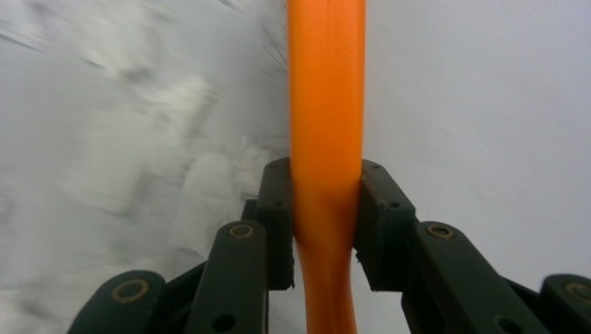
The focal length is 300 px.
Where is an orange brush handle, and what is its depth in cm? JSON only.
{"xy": [326, 21], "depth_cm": 7.9}
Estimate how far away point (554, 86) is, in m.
0.17
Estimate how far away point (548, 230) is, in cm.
16.7
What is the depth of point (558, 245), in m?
0.17
